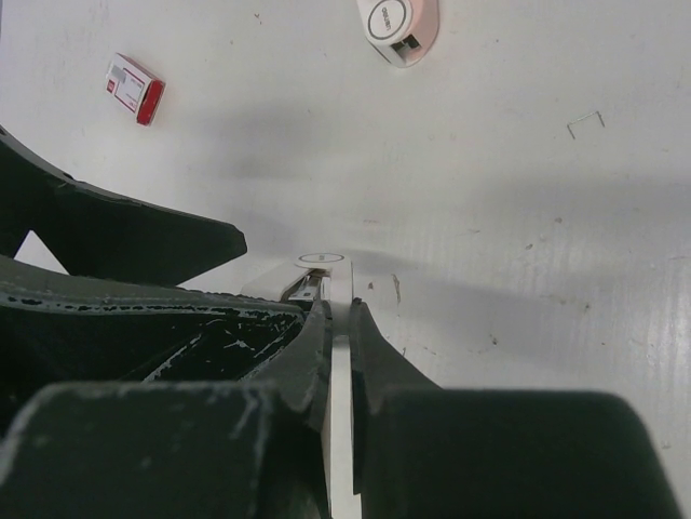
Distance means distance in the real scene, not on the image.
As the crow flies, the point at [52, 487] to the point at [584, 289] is 194 mm.
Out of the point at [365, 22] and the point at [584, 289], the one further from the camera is the point at [365, 22].
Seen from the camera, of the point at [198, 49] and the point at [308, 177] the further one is the point at [198, 49].
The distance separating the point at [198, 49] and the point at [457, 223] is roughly 254 mm.
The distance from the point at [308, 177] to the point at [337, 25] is 94 mm.
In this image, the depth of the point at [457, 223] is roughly 211 mm.
